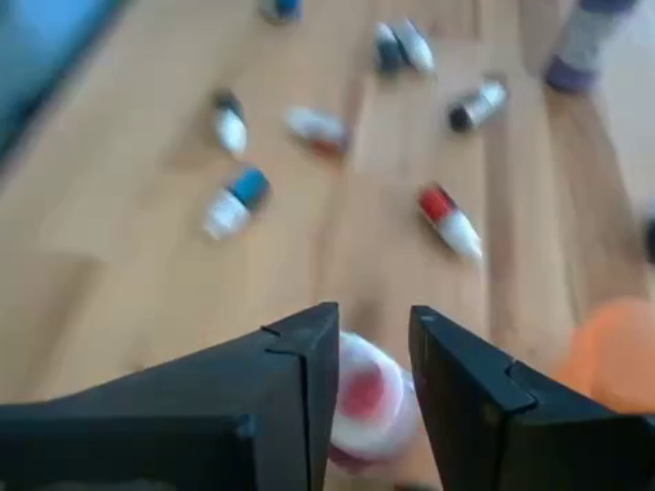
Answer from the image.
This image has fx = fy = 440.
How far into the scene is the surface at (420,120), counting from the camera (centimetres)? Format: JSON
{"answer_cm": 31.3}
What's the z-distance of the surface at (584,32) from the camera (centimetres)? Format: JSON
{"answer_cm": 28.8}
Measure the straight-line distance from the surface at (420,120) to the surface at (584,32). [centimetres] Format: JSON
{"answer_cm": 12.0}
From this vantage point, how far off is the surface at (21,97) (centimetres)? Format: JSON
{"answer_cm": 33.7}
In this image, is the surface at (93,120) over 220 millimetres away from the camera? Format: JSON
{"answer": true}
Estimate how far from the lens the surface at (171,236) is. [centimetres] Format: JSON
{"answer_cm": 26.8}
